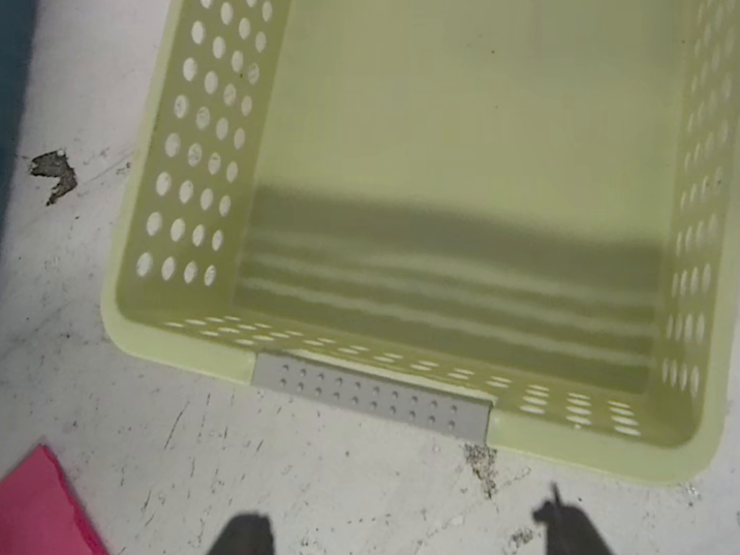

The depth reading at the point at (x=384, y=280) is 32 centimeters.
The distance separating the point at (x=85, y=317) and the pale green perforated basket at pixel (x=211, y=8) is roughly 16 centimeters.
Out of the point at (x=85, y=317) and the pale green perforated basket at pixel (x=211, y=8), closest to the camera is the pale green perforated basket at pixel (x=211, y=8).
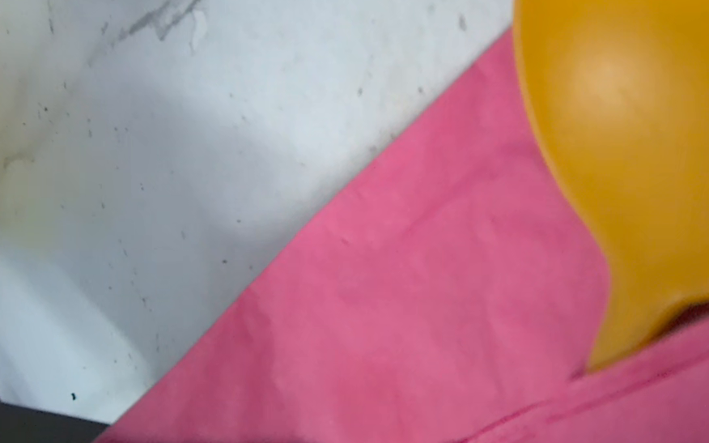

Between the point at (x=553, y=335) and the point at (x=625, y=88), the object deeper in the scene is the point at (x=553, y=335).
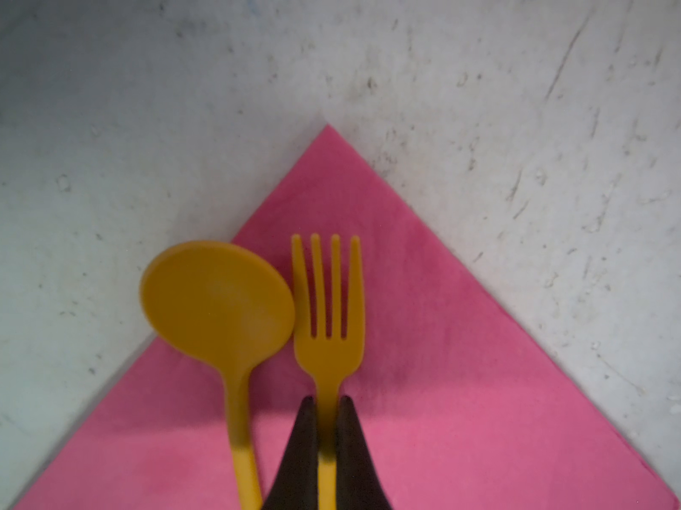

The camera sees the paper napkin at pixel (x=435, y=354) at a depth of 10 centimeters.
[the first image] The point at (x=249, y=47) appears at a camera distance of 31 centimeters.
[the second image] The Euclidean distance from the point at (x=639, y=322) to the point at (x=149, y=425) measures 10 centimeters.
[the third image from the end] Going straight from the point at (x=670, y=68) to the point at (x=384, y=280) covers 15 centimeters.
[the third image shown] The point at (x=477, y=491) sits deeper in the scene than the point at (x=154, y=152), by 4 centimeters.
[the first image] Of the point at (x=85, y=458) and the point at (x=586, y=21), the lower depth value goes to the point at (x=586, y=21).
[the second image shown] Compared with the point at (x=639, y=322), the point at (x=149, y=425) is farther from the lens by 7 centimeters.
